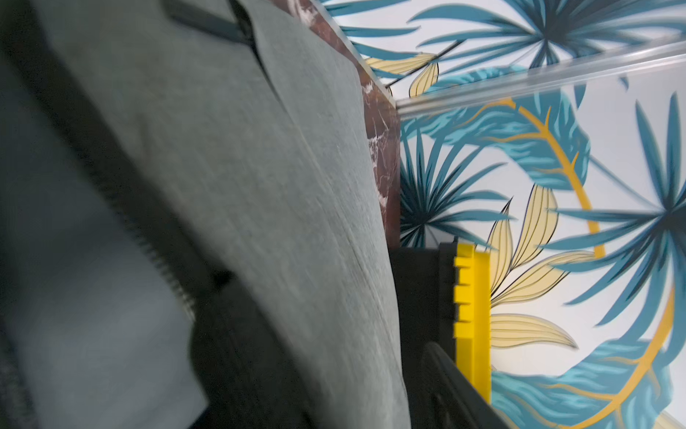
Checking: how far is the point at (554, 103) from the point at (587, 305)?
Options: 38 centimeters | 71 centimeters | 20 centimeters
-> 38 centimeters
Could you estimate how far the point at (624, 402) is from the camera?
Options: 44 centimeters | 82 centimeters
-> 44 centimeters
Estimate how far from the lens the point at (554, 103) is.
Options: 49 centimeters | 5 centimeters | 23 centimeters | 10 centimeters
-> 49 centimeters
